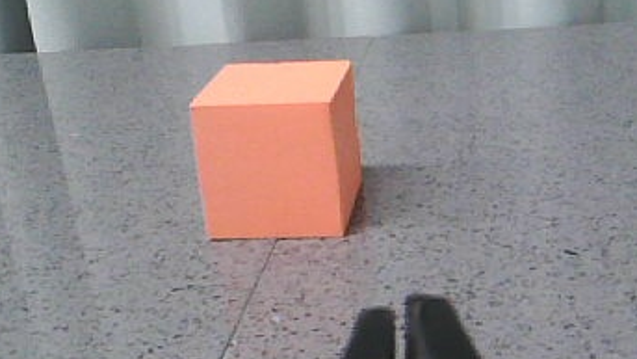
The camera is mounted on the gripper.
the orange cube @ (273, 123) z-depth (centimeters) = 38
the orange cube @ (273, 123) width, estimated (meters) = 0.07
